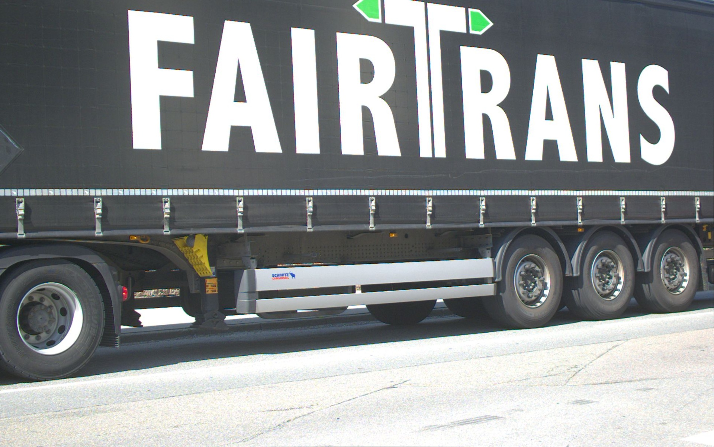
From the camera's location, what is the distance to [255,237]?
40.0 ft

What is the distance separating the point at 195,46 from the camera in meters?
11.3

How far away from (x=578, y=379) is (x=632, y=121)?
5.55 metres

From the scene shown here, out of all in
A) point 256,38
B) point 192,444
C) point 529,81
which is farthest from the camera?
point 529,81

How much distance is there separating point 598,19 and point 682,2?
1.73 meters

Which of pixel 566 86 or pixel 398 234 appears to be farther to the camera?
pixel 566 86

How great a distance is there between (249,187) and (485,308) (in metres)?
5.56

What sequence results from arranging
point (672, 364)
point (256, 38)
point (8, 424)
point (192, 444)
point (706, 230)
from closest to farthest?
point (192, 444) → point (8, 424) → point (672, 364) → point (256, 38) → point (706, 230)

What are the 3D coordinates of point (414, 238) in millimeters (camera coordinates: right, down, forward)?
(639, 210, 13641)

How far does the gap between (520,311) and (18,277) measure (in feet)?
19.3

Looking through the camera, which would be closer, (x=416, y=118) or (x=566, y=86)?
(x=416, y=118)

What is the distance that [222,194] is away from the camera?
11402mm

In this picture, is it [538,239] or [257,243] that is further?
[538,239]

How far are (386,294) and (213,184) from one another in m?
4.78

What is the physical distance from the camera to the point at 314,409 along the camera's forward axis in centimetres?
890

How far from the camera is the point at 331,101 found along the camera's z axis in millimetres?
12304

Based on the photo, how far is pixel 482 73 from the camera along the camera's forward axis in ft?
44.8

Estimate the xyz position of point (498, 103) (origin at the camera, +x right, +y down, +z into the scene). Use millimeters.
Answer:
(1555, -1236, 13762)

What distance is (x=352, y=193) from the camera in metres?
12.4

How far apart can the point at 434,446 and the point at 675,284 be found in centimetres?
875

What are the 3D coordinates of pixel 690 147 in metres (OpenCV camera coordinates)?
(4.19, -0.88, 15.89)

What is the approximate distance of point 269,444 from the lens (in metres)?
7.89

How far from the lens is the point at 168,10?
11.0 metres
